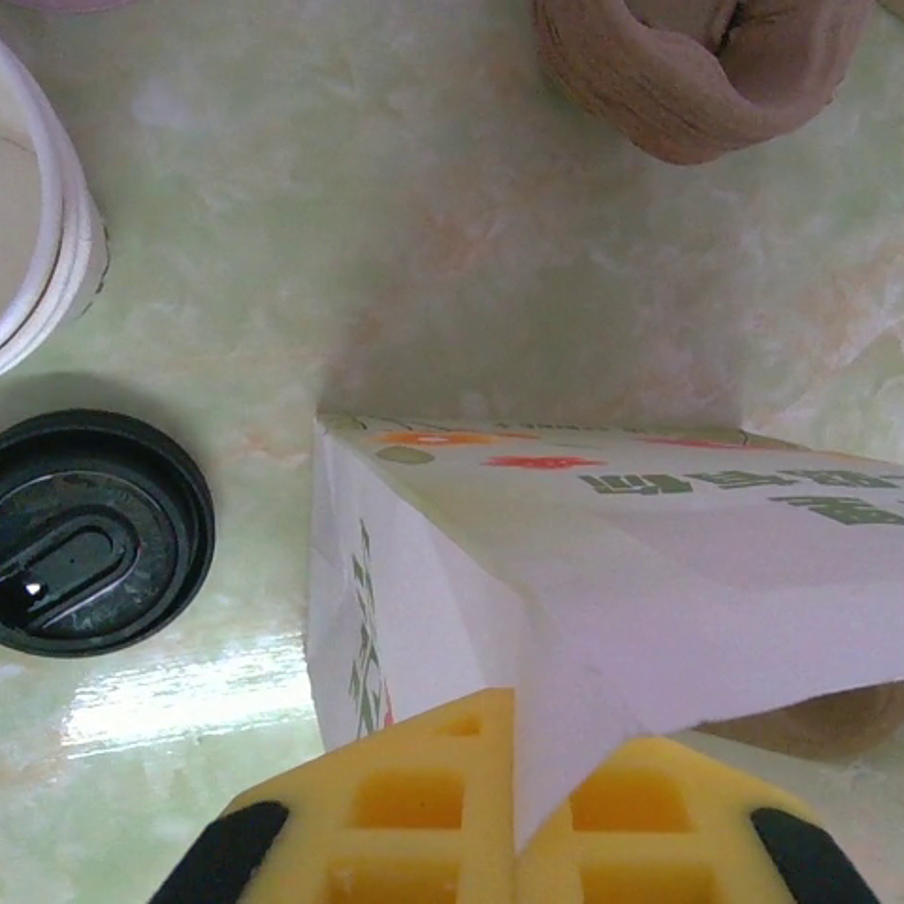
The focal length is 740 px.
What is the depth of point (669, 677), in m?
0.072
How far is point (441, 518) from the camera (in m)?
0.129
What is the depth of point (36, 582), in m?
0.248
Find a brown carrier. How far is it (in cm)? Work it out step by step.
Location: (695, 64)
Edge pixels: (558, 82), (839, 82)
Apparent size = 839 − 558 = 281 px
Physical size ≈ 9.7 cm
Distance from the camera = focal length × physical size / apparent size = 740 × 9.7 / 281 = 25.5 cm
